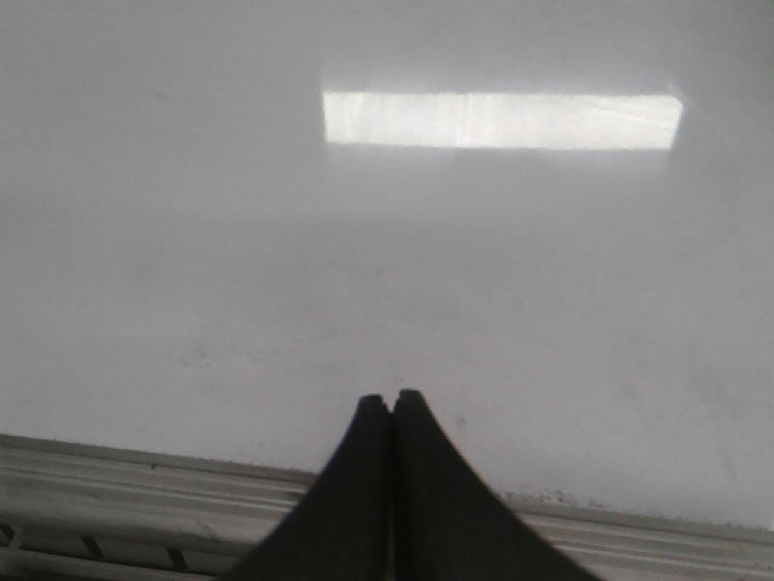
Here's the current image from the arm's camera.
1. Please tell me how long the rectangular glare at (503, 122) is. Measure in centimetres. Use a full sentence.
The overall length of the rectangular glare at (503, 122) works out to 9.8 cm.
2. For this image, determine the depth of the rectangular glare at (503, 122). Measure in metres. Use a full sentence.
The distance from the camera to the rectangular glare at (503, 122) is 0.166 m.
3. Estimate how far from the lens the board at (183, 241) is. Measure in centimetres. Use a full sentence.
The distance from the camera to the board at (183, 241) is 17.2 cm.
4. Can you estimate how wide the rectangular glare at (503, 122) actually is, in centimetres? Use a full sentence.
In reality, the rectangular glare at (503, 122) is 1.6 cm wide.
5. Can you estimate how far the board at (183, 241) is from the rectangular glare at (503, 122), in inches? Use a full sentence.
The actual distance between the rectangular glare at (503, 122) and the board at (183, 241) is close to 3.8 in.
